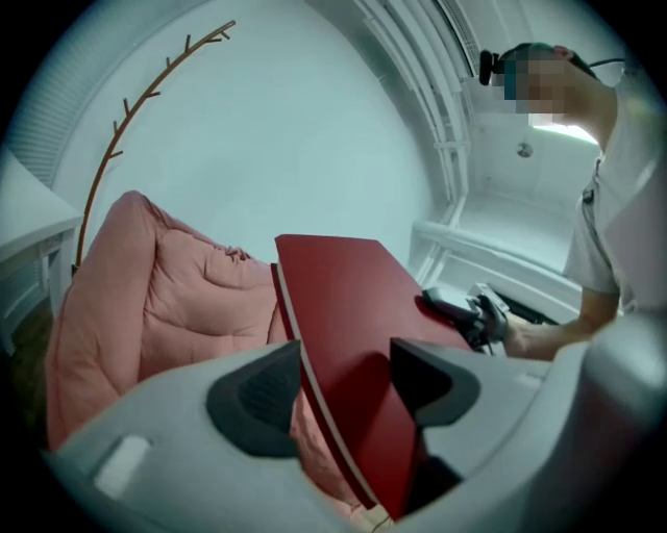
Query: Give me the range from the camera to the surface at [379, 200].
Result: Approximately 62.5 inches
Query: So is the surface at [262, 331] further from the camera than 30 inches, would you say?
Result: No
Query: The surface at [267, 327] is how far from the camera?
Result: Approximately 19.0 inches
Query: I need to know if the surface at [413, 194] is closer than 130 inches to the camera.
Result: Yes
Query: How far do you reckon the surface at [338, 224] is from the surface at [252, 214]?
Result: Approximately 28.5 inches
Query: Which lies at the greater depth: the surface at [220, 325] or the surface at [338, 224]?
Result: The surface at [338, 224]
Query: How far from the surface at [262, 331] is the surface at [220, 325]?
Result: Approximately 5.5 inches
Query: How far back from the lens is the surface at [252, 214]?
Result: Approximately 36.8 inches
